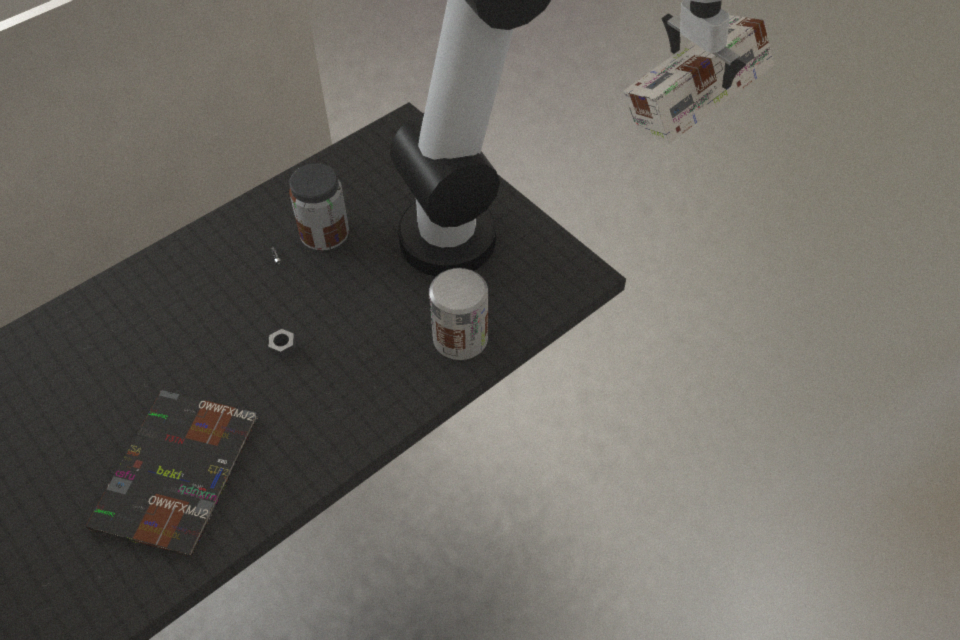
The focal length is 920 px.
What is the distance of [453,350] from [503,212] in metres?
0.279

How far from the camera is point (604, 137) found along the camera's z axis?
2.522 meters

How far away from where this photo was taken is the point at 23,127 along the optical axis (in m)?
1.447

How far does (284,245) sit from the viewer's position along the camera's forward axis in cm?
135.0

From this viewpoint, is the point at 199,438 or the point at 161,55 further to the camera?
the point at 161,55

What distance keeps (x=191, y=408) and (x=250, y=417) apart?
78 mm

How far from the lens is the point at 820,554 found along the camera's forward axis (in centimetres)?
181.4

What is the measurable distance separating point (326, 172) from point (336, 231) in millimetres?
87

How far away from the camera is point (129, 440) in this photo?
1.159 metres

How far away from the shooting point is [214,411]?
1172 mm

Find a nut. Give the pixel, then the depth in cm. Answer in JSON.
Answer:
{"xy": [279, 338], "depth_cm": 124.2}

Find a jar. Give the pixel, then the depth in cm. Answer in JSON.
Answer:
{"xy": [319, 206], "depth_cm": 126.6}

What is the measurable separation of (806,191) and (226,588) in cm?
170.1

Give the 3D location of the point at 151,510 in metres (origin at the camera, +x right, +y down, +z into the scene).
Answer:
(-0.389, 0.225, 1.092)

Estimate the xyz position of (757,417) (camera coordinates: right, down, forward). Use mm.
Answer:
(601, 211, 1998)

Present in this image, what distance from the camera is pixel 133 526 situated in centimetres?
108.0

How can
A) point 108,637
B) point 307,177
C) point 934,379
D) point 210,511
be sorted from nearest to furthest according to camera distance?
point 108,637 < point 210,511 < point 307,177 < point 934,379

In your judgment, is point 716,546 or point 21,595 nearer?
point 21,595

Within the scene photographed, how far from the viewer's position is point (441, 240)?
1288mm
